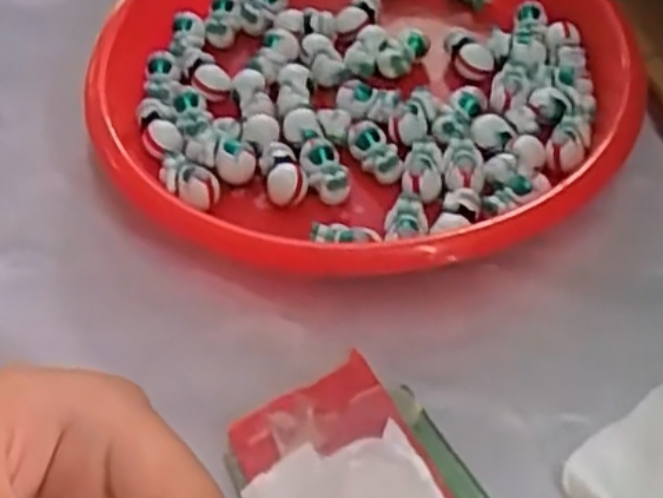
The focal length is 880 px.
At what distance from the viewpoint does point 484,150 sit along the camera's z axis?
30.7 cm

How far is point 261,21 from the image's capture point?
0.358 metres

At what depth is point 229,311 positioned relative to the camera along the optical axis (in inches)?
11.34

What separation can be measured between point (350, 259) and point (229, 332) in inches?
1.84

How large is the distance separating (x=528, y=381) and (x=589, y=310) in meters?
0.039

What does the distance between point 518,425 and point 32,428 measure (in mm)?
135

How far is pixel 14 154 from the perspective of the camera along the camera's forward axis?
0.341 meters

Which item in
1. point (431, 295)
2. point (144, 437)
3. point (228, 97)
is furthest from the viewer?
point (228, 97)

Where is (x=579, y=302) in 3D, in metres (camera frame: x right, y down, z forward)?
(0.083, 0.018, 0.291)

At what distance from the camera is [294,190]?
304 millimetres

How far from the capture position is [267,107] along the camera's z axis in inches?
12.78

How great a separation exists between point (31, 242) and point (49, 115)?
0.069 metres

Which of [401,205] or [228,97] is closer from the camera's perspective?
[401,205]

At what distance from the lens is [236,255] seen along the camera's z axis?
0.277m

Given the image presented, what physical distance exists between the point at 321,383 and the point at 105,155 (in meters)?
0.108

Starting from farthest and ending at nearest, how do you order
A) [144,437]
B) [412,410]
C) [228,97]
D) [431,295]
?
[228,97] > [431,295] > [412,410] > [144,437]

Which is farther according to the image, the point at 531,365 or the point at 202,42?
the point at 202,42

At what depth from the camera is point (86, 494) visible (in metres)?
0.202

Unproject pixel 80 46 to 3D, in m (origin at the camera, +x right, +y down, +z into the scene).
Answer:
(-0.106, -0.086, 0.379)

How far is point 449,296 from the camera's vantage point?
0.286 m

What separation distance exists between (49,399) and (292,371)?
8.5 cm

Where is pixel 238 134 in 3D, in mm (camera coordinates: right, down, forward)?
(-33, -41, 318)
